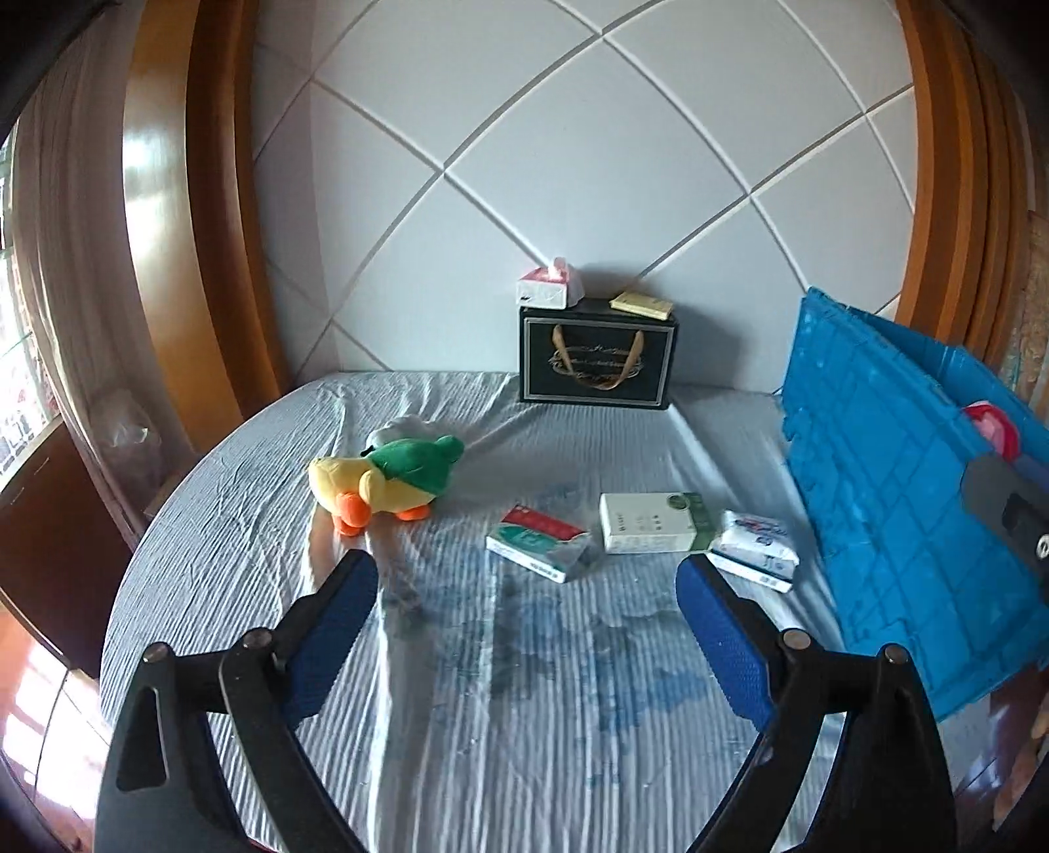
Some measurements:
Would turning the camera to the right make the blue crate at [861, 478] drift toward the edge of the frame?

no

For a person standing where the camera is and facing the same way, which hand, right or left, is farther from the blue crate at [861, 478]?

left

